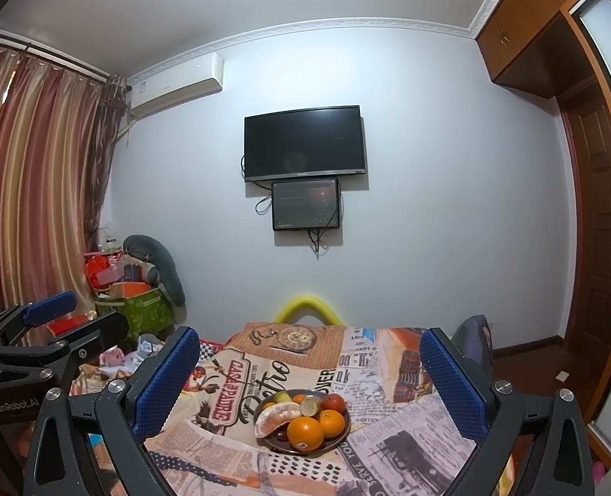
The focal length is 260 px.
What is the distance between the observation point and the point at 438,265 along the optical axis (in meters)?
1.465

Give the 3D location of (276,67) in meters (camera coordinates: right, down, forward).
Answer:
(-0.201, -1.259, 1.516)

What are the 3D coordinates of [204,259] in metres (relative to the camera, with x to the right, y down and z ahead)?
(-0.678, 0.072, 1.692)

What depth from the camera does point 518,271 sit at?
4.491 feet

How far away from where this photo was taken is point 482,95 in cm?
130.6

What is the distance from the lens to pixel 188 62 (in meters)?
1.474

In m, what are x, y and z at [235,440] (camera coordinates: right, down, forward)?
(-0.135, 0.362, 0.388)

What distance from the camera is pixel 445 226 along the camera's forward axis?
144.1 cm

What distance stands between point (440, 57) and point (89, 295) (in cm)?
293.9

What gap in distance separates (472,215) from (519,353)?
1153 millimetres

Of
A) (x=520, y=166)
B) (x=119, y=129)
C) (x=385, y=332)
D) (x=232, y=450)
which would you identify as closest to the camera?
(x=232, y=450)

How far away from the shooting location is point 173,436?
364 millimetres

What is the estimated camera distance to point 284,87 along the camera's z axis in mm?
1523

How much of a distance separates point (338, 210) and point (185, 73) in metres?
1.520

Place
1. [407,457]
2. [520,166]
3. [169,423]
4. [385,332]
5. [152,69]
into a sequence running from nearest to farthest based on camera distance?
[407,457], [169,423], [385,332], [520,166], [152,69]

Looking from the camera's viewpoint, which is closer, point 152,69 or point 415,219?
point 415,219

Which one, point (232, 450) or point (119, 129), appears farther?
point (119, 129)

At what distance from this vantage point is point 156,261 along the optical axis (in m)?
1.585

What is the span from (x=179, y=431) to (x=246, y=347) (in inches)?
15.16

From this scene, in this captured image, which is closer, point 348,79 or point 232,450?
point 232,450

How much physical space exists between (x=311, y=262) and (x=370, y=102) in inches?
42.51

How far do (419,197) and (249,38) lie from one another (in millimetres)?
1712

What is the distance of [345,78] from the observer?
1456mm
